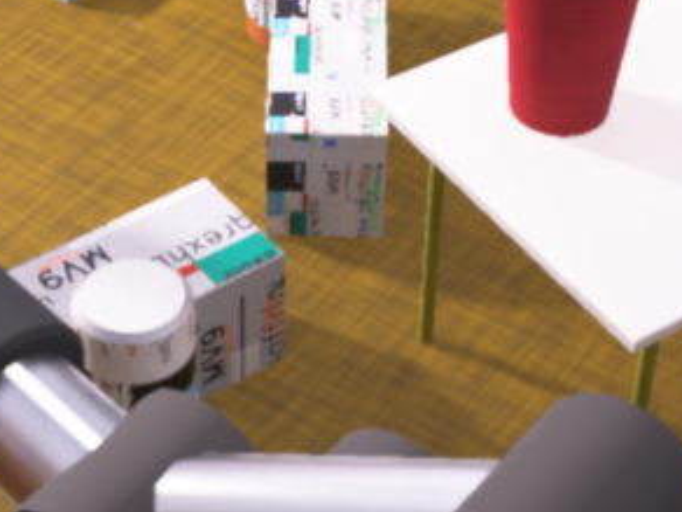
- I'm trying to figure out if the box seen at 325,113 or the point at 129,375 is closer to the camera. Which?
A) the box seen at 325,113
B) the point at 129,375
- B
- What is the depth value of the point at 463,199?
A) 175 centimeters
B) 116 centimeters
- B
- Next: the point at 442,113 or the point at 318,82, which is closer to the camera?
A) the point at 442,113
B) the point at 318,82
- A
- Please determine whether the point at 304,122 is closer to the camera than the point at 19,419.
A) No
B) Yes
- A
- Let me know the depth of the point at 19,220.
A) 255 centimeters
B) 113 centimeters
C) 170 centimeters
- B
